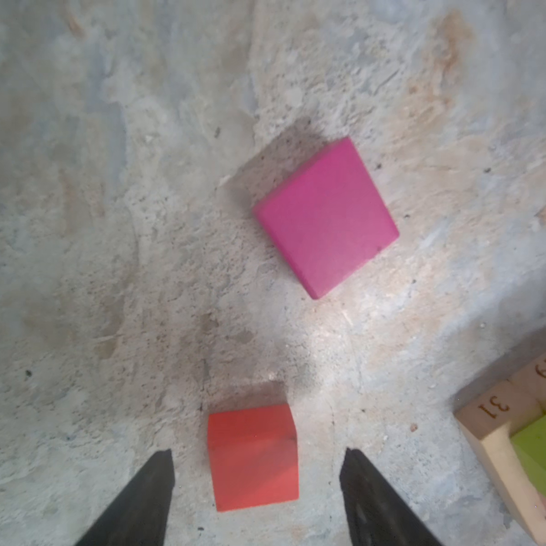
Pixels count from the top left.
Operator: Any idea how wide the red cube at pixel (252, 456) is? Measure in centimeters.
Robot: 3.0 centimeters.
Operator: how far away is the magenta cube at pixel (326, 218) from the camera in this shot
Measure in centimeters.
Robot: 8.1 centimeters.
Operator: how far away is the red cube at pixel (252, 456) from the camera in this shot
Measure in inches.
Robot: 4.0 inches.
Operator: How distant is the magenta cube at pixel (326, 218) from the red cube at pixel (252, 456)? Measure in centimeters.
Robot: 7.6 centimeters.
